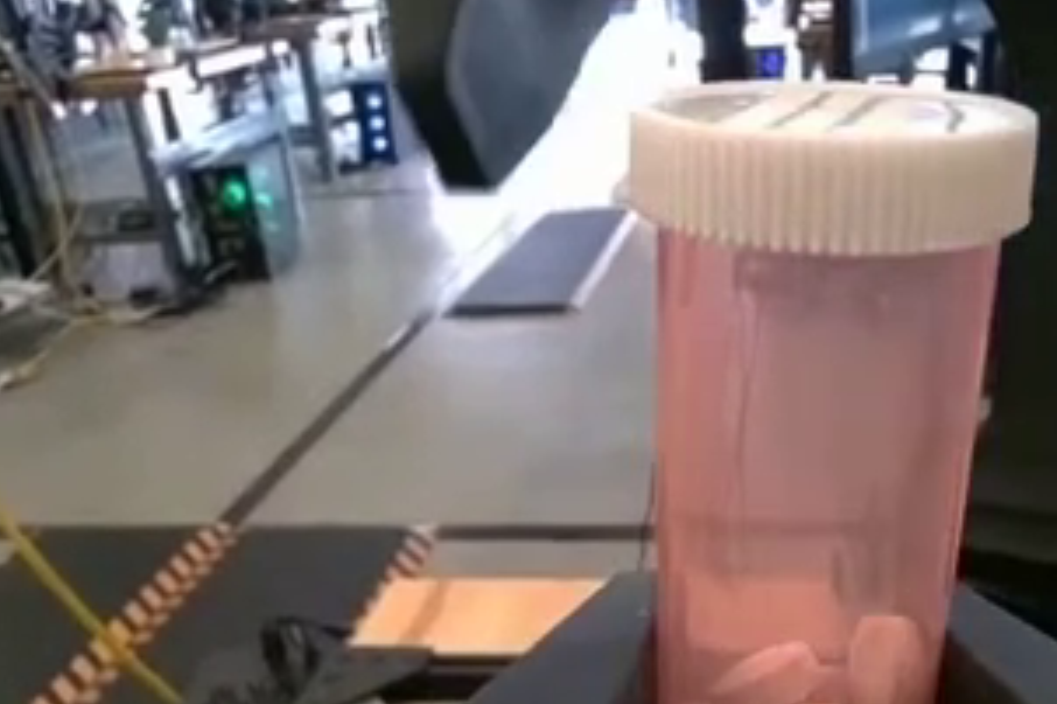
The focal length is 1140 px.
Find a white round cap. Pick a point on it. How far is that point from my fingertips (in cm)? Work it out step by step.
Where the fingertips would meet: at (779, 644), depth ~ 11.0 cm
White round cap: at (817, 169), depth ~ 6.8 cm
Forward = object depth - fingertip depth = 6.8 - 11.0 = -4.2 cm
Right of the fingertips ~ -0.2 cm
Down from the fingertips ~ -3.5 cm
Straight-line distance = sqrt(forward**2 + right**2 + down**2) = sqrt((-4.2)**2 + (-0.2)**2 + (-3.5)**2) = 5.5 cm
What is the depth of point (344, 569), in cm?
244.5
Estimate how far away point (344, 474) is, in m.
2.886
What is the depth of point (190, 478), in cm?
294.1
